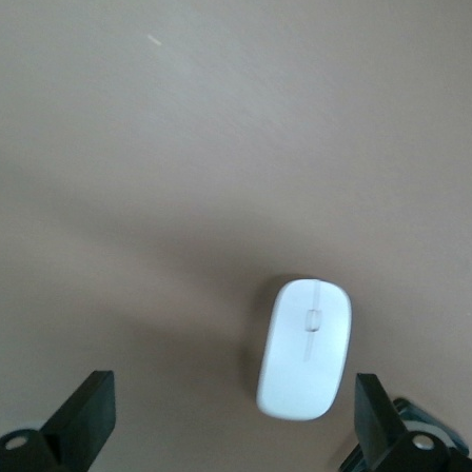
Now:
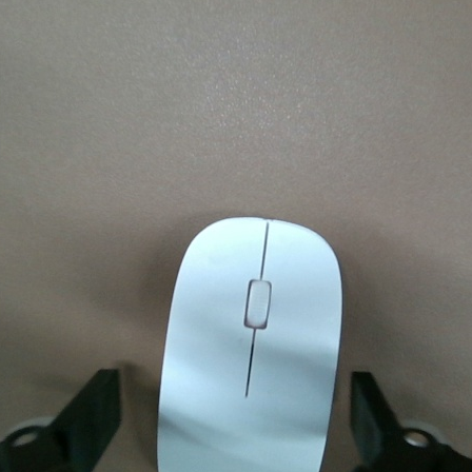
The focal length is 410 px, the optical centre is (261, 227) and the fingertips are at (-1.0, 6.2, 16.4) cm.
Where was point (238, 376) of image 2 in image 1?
[301, 352]
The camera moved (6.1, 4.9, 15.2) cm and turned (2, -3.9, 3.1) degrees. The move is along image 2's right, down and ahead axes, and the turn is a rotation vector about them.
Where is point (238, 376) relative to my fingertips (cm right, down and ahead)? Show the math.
In image 1: (301, 352)
Lens distortion: small
Without the rotation = (301, 352) rotated by (-2, 3.9, -3.1) degrees = (337, 366)
Shift in x = 337 − 238 = 99 px
Pixels from centre = 337 − 261 = 76 px
Depth = (focal length × move right − pixels from centre × move ahead) / shift = (410 × 6.1 − 76 × 15.2) / 99 = (2501 − 1155.2) / 99 = 1345.8 / 99 = 13.6 cm
Right of the camera = (x − centre x) × depth / focal length = (238 − 261) × 13.6 / 410 = -0.8 cm
Down from the camera = (y − centre y) × depth / focal length = (376 − 227) × 13.6 / 410 = 4.9 cm
Offset = (right, down, depth) − fingertips = (-0.8, 4.9, 13.6) − (-1.0, 6.2, 16.4) = (0.2, -1.3, -2.8) cm
Is that point where the fingertips would close? maybe
